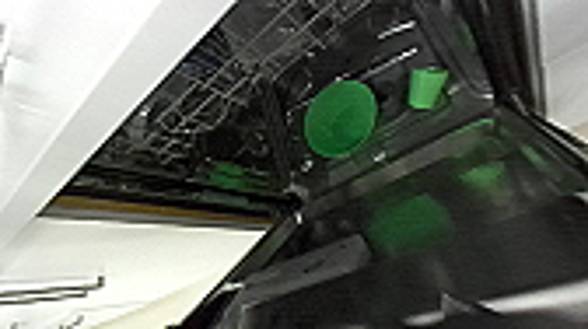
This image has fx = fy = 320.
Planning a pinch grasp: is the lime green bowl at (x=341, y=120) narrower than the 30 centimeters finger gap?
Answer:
Yes
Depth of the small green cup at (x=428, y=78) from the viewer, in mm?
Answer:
The z-distance from the camera to the small green cup at (x=428, y=78) is 629 millimeters.
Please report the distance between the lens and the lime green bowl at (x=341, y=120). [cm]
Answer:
The lime green bowl at (x=341, y=120) sits 73.4 centimeters from the camera.
